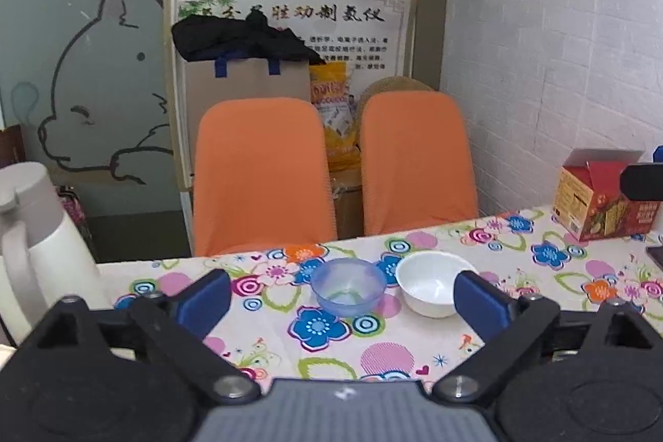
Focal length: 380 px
Q: Does the width of the translucent blue bowl at (349, 286) exceed 0.05 meters?
A) Yes
B) No
A: A
Q: Tell me which of the white bowl at (426, 274) and the white thermos jug sits nearer to the lens.
A) the white bowl
B) the white thermos jug
A: B
